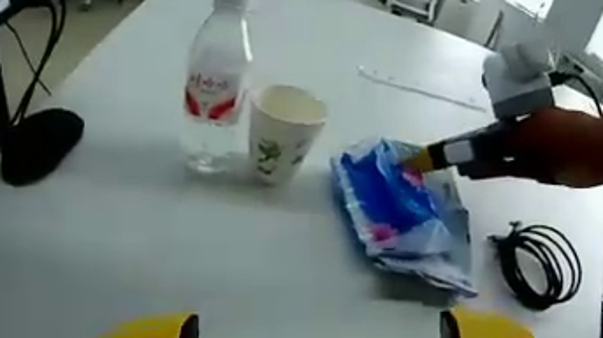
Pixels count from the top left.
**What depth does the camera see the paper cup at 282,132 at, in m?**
Around 0.320 m.

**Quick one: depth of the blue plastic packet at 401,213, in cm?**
Roughly 33.7 cm from the viewpoint.

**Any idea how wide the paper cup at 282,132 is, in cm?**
roughly 6.2 cm

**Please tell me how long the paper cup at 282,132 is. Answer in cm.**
Roughly 9.5 cm.

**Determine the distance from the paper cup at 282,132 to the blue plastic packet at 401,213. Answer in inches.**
It comes to 5.2 in.

